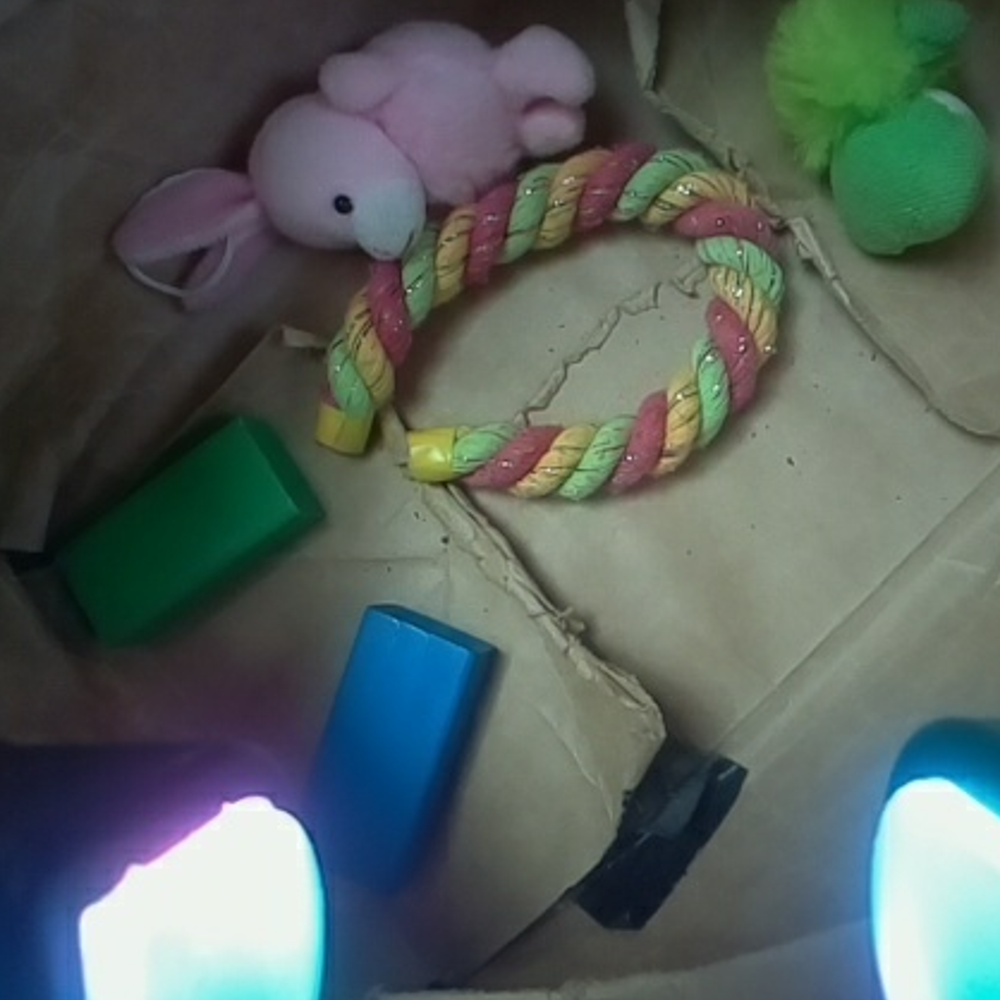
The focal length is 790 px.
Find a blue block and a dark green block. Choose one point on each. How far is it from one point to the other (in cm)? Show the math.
Blue block: at (400, 730), depth: about 20.8 cm
Dark green block: at (187, 527), depth: about 21.3 cm
Gap in the image plane: about 8.0 cm
Depth gap = 21.3 - 20.8 = 0.5 cm
Total distance = sqrt(gap in the image plane^2 + depth gap^2) = sqrt(8.0^2 + 0.5^2) = 8.0 cm
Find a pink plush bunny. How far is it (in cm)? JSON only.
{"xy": [400, 147], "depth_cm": 19.4}
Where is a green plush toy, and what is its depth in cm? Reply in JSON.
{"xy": [879, 101], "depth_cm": 18.2}
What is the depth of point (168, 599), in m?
0.212
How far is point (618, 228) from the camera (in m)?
0.230
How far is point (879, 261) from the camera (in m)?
0.217
